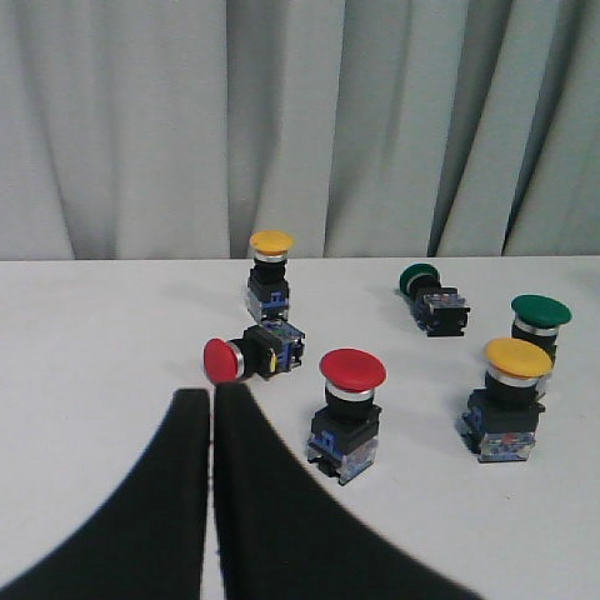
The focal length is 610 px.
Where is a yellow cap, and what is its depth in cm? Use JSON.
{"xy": [273, 243], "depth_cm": 52.6}
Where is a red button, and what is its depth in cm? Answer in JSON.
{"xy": [350, 369], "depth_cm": 35.9}
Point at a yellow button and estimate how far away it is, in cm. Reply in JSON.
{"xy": [515, 356], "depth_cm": 37.5}
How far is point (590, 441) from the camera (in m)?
0.423
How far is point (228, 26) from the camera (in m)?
0.574
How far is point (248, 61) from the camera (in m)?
0.591
